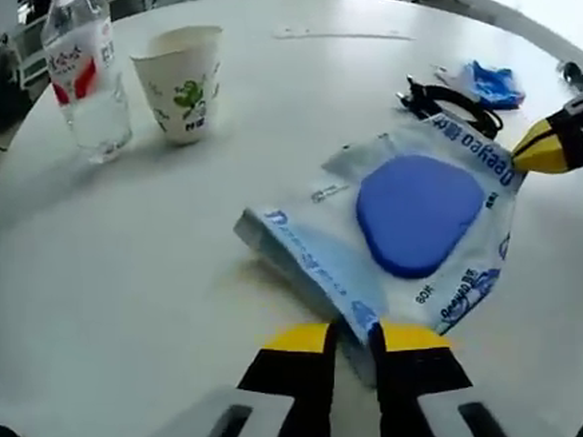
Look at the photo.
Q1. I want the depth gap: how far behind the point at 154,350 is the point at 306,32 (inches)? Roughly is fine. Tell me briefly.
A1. Around 11 inches deeper.

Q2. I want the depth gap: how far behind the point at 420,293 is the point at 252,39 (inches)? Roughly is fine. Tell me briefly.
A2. Around 10 inches deeper.

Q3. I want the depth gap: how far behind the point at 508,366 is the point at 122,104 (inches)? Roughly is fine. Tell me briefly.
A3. Around 3 inches deeper.

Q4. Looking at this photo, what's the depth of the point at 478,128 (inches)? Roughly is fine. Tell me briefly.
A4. I'd estimate 9 inches.

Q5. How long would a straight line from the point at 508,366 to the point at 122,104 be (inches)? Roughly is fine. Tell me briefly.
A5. Somewhere around 13 inches.

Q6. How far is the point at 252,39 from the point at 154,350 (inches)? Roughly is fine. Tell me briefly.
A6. Roughly 17 inches.

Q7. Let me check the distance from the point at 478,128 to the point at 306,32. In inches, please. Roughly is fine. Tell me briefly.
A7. About 13 inches apart.

